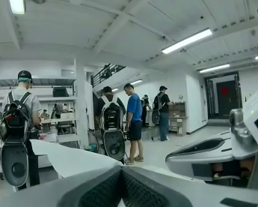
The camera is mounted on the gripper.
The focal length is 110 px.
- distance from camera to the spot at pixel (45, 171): 1.62 m
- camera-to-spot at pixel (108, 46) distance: 2.90 m
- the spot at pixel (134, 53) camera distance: 3.40 m
